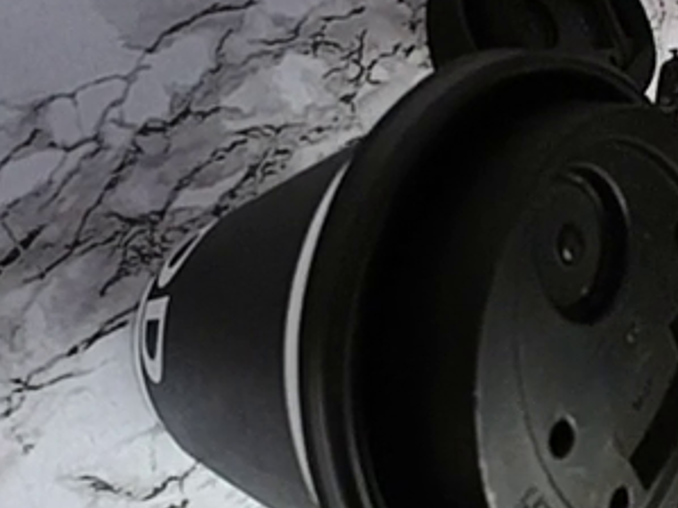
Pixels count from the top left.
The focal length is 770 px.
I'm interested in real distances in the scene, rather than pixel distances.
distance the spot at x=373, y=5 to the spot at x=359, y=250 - 16.7 cm.
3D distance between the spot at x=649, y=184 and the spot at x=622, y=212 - 0.9 cm.
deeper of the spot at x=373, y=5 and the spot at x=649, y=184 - The spot at x=373, y=5.
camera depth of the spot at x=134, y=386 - 18.3 cm.
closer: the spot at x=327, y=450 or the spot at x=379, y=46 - The spot at x=327, y=450.
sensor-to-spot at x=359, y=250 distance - 8.5 cm.
